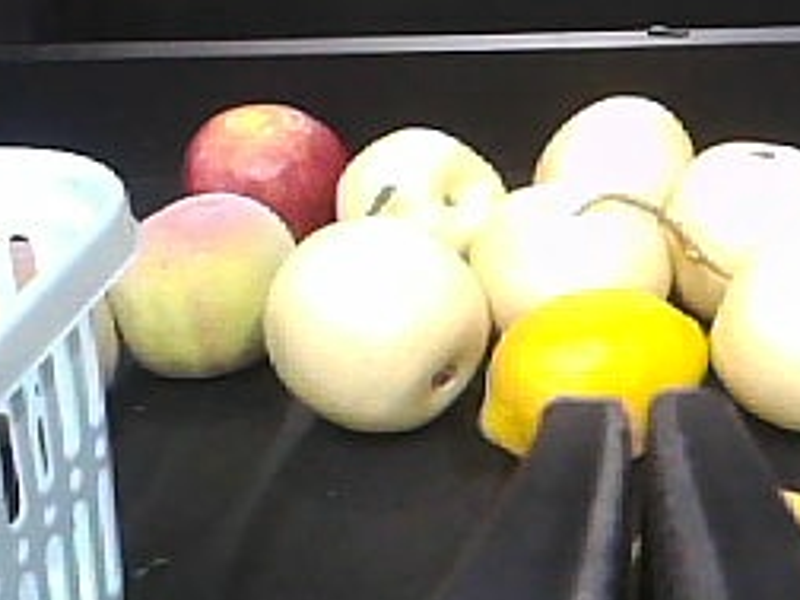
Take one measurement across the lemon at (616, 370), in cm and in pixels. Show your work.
Physical size: about 8.2 cm
Opposite edges: (485, 374), (704, 368)
Size in the image = sqrt((704 - 485)^2 + (374 - 368)^2) = 219 px
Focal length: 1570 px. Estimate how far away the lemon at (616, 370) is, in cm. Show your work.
Distance = focal length * physical size / size in the image = 1570 * 8.2 / 219 = 58.8 cm
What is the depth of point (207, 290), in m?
0.641
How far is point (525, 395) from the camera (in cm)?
56.6
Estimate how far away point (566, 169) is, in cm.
70.2
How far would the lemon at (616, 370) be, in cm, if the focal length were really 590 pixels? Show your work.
Distance = focal length * physical size / size in the image = 590 * 8.2 / 219 = 22.1 cm
